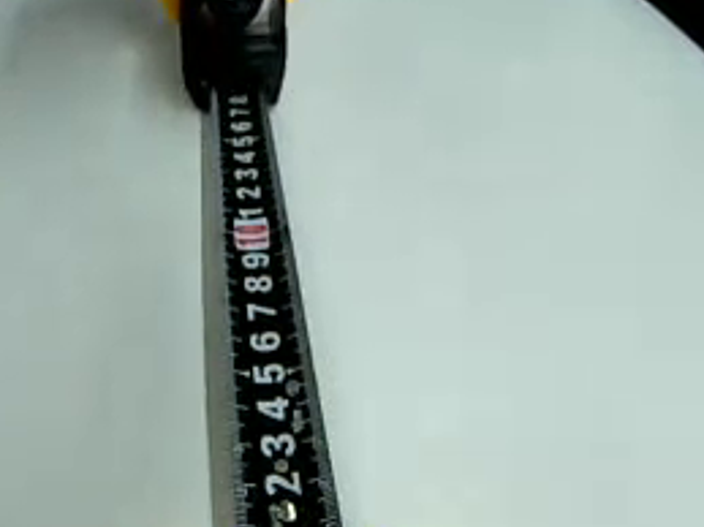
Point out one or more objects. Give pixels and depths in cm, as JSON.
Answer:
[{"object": "blade", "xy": [267, 357], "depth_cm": 14.6}, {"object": "case", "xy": [229, 1], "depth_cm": 20.7}]

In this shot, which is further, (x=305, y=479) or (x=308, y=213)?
(x=308, y=213)

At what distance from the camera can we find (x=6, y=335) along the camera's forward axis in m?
0.15

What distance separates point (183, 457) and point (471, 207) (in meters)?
0.14

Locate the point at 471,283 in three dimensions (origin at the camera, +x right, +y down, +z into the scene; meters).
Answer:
(0.041, 0.007, 0.192)

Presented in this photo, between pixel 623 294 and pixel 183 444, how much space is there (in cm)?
16.0

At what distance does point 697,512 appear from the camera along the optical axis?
144 mm

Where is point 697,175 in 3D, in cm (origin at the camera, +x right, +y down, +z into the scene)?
(18.1, -4.5, 26.0)

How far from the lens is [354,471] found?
0.14 meters

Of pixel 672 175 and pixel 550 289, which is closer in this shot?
pixel 550 289

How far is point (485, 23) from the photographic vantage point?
33.6 centimetres

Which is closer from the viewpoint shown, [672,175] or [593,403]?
[593,403]

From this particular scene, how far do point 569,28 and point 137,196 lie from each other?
0.31 m

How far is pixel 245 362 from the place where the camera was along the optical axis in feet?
0.47

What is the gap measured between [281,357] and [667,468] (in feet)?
0.41

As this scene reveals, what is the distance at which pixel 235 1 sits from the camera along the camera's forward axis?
8.19 inches

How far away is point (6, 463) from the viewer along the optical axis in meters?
0.13

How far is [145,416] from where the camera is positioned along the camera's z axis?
145 millimetres
